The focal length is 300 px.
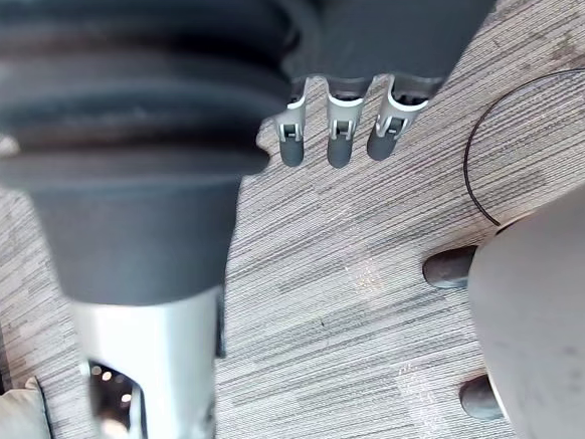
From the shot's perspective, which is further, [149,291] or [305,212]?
[305,212]

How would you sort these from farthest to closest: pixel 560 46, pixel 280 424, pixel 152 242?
pixel 280 424 > pixel 560 46 > pixel 152 242

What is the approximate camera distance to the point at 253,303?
2.255 ft

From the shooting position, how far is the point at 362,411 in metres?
0.582

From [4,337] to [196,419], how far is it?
1.574m

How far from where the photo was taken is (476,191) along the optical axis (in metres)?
0.529

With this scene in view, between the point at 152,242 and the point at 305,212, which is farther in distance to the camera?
the point at 305,212

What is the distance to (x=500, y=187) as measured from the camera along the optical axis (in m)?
0.514

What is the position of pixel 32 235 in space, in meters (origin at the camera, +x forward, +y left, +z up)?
(1.106, 0.967, -0.060)

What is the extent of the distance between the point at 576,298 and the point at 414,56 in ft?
0.550

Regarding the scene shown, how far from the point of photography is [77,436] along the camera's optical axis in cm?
87.2

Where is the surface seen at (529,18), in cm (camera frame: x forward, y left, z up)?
(51.9, -40.2, 34.1)

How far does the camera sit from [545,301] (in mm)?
175

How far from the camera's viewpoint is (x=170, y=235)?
0.202ft

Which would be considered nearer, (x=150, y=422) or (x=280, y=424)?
(x=150, y=422)

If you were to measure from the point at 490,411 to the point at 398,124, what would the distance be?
1.929 ft

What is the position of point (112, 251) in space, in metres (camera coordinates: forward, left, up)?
(0.061, 0.037, -0.007)

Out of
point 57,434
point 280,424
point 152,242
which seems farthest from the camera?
point 57,434

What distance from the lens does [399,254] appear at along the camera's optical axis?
0.574 meters

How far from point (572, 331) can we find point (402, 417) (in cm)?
51.0

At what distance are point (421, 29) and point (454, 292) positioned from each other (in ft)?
1.845

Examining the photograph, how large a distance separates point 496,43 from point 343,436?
790 mm

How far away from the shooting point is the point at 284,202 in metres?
0.669
